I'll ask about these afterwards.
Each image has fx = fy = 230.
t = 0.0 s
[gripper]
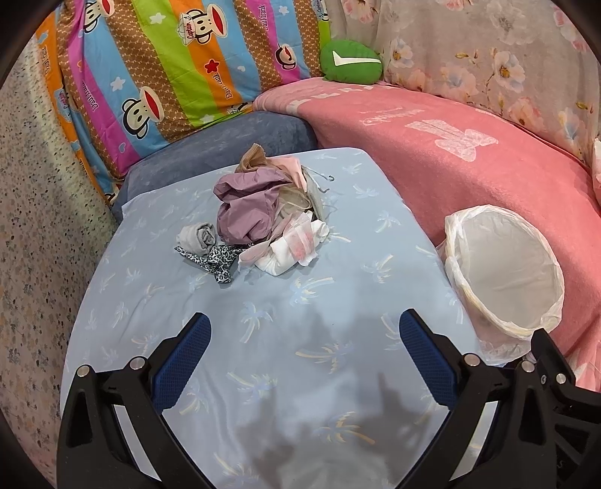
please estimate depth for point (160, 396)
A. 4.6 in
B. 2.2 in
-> B
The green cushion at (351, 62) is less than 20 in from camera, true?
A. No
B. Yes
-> A
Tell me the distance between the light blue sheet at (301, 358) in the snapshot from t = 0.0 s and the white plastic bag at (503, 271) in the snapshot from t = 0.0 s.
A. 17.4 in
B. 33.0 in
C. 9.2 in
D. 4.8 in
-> A
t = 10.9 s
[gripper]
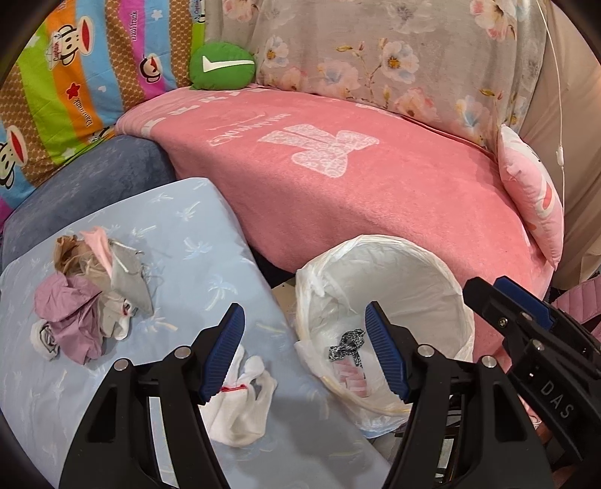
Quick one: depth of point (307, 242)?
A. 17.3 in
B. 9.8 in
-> A
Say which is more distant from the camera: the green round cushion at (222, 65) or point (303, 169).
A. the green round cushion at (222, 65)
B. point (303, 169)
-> A
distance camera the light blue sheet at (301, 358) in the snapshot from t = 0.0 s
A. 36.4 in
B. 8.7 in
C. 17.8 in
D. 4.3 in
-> B
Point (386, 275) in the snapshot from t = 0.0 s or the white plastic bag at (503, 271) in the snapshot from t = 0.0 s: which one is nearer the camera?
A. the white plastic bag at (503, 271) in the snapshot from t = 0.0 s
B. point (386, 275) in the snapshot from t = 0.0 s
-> B
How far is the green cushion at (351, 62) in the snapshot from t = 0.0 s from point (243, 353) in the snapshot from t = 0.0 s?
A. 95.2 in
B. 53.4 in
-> B
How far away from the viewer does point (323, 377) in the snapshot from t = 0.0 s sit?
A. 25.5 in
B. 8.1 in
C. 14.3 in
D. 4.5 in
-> B
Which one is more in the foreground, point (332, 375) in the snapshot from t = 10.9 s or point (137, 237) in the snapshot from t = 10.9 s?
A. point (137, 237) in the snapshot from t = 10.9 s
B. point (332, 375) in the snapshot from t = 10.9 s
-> B
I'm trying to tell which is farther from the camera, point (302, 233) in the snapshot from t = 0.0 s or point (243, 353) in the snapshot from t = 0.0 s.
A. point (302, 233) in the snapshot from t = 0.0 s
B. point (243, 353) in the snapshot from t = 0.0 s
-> A
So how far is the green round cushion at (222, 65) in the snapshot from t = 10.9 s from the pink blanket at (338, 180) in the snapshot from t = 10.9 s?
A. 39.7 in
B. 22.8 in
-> A
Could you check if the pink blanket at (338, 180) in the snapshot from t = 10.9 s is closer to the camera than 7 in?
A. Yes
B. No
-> B
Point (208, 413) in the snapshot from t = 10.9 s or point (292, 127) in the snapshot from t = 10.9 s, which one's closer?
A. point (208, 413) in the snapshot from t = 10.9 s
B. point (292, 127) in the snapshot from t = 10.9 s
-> A
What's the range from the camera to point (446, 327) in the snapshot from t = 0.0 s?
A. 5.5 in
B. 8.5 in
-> B
